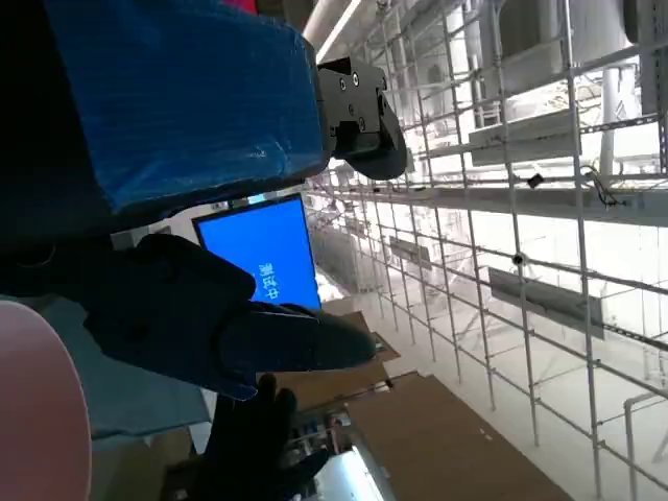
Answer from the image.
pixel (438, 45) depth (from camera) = 3.62 m.
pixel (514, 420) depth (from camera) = 3.54 m.
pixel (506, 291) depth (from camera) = 3.70 m.
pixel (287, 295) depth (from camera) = 1.41 m.
